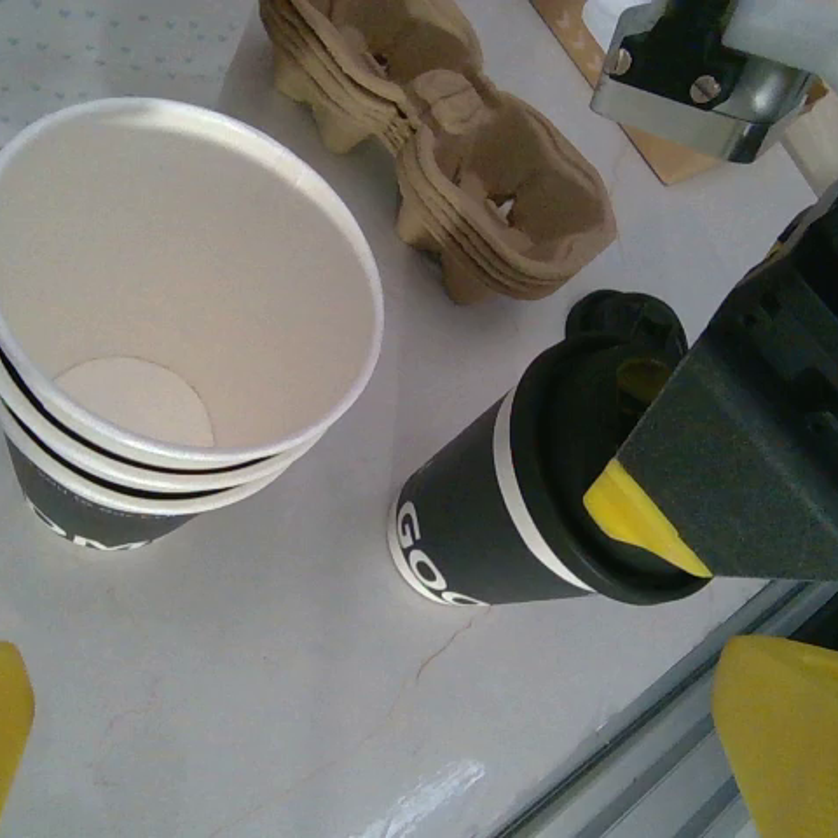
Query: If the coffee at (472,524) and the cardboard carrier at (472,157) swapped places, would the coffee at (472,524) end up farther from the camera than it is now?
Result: yes
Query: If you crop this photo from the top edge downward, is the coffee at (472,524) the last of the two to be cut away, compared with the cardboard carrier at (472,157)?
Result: yes
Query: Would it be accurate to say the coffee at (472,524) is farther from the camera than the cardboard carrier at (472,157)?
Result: no
